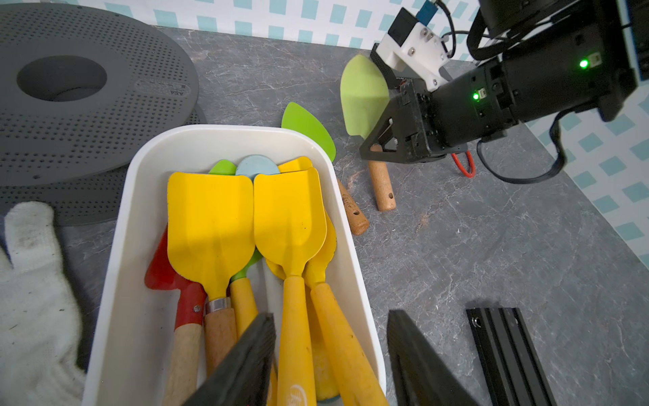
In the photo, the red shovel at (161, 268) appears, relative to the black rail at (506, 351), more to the left.
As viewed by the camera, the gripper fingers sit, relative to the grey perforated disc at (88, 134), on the right.
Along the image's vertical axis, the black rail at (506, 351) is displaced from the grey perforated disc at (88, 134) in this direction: down.
